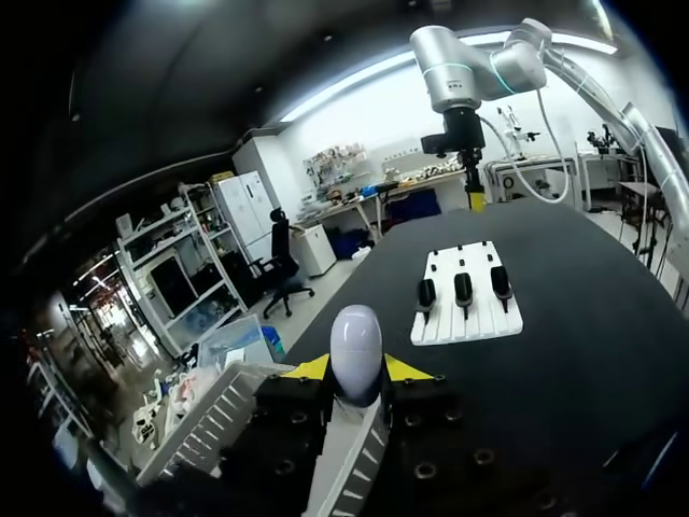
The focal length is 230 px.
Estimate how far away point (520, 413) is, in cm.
14.5
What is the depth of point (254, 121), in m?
3.05
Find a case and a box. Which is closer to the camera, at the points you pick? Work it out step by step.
Case: pixel (355, 346), depth: about 9.1 cm
Box: pixel (215, 419), depth: about 21.6 cm
Comparison: 9.1 < 21.6
Closer: case
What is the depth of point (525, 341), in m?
0.21
